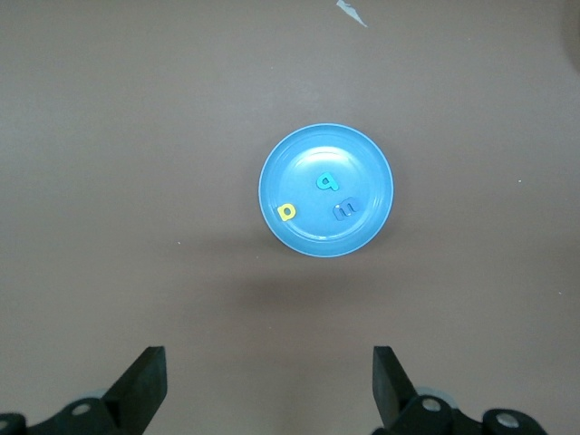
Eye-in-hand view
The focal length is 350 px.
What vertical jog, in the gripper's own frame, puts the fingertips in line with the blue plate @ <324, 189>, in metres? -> Up by 0.077 metres.
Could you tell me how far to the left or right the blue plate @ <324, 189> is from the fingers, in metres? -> Right by 0.058 metres.
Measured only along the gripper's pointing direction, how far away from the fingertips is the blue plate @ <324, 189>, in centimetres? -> Roughly 37.9 centimetres.
